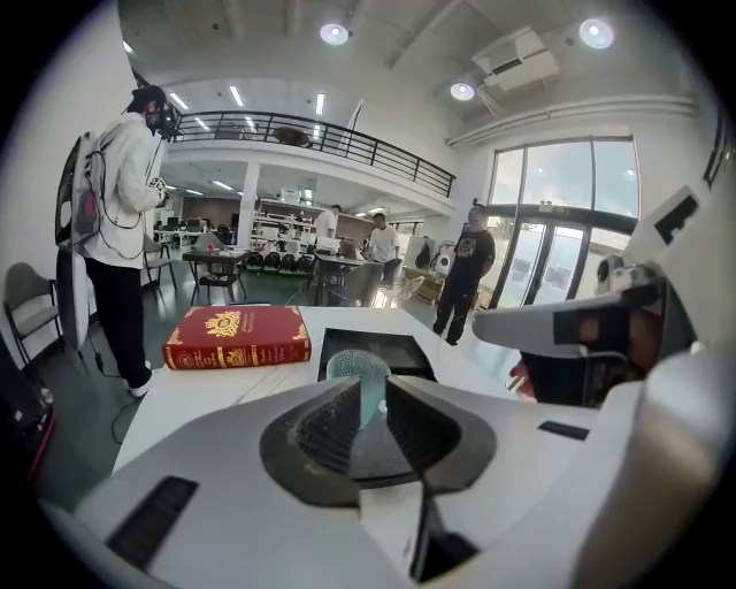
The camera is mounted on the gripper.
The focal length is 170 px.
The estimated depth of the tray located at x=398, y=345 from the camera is 0.4 meters.
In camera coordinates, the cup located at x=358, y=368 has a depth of 0.2 meters.
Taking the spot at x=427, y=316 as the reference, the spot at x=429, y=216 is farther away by 2.3 meters.
